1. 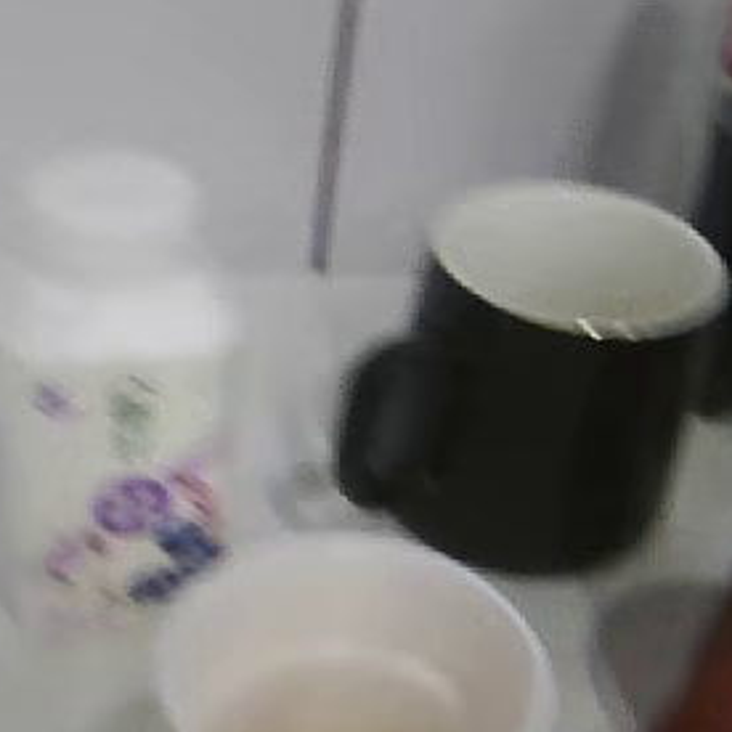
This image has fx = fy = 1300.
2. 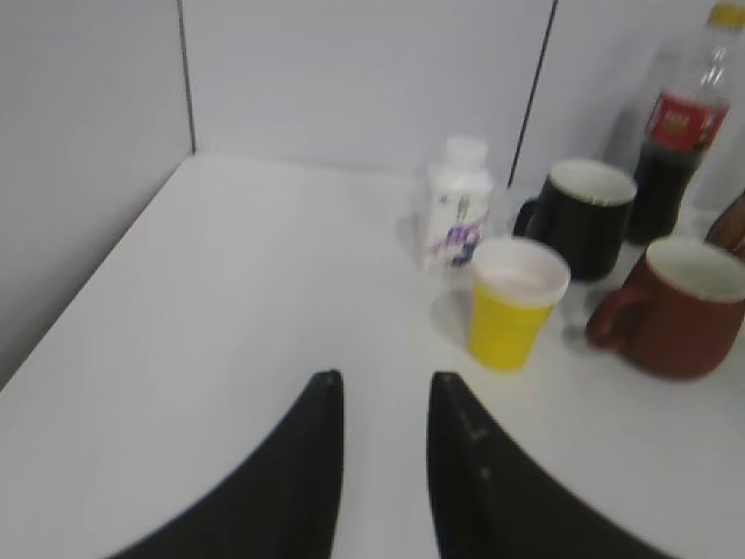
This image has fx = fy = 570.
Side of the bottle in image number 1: left.
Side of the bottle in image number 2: right.
